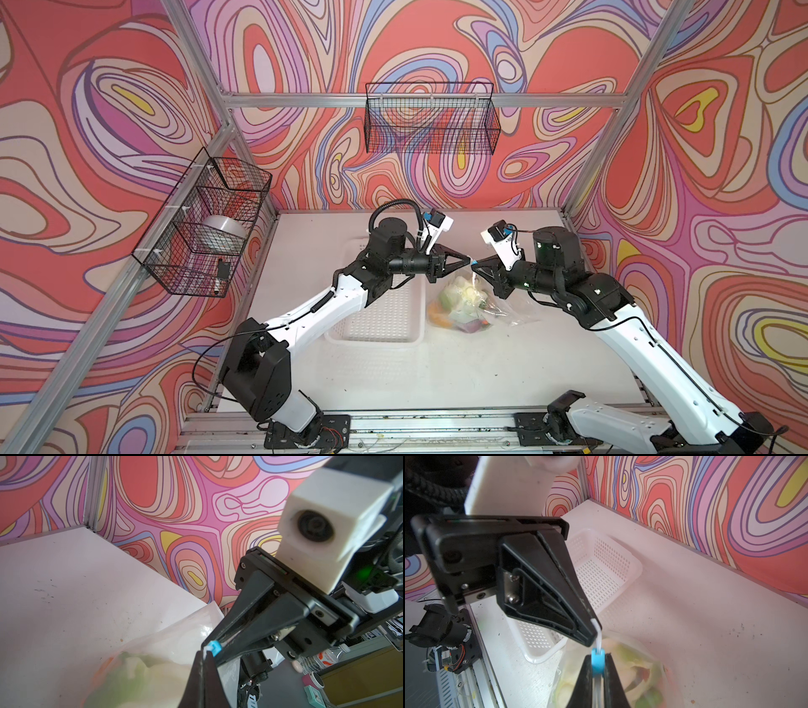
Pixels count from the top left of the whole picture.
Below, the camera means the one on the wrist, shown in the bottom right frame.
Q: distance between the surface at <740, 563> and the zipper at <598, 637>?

60.4 cm or so.

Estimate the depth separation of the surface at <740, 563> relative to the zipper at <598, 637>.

The gap is 37.3 cm.

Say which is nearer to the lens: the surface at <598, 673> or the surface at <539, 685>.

The surface at <598, 673> is closest.

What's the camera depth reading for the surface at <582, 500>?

It's 83.5 cm away.

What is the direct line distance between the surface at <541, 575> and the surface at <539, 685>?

About 38.4 cm.

